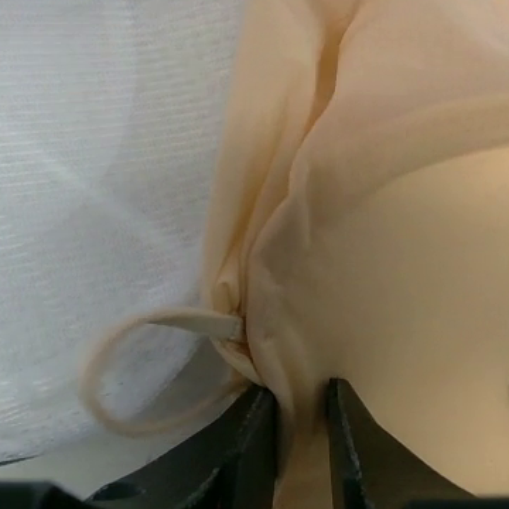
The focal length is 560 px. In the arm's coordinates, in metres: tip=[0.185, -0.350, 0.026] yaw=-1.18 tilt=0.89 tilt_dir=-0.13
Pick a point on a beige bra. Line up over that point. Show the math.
Beige bra: at (444, 215)
Where the gripper would land: (302, 387)
Offset right in the picture ~ 0.026 m
Offset up in the picture ~ 0.045 m
Picture right, in the arm's axes = (cos(yaw), sin(yaw)) = (cos(-1.18), sin(-1.18)) = (0.381, -0.925)
Picture up, in the arm's axes = (-sin(yaw), cos(yaw)) = (0.925, 0.381)
Move = offset right * picture right + offset up * picture up = 0.026 * (0.381, -0.925) + 0.045 * (0.925, 0.381) = (0.052, -0.007) m
Goal = tip + move = (0.185, -0.350) + (0.052, -0.007) = (0.237, -0.357) m
Distance to move = sqrt(0.052**2 + (-0.007)**2) = 0.052 m
Lined up before moving (within 0.02 m)? 0.052 >= 0.02, so no
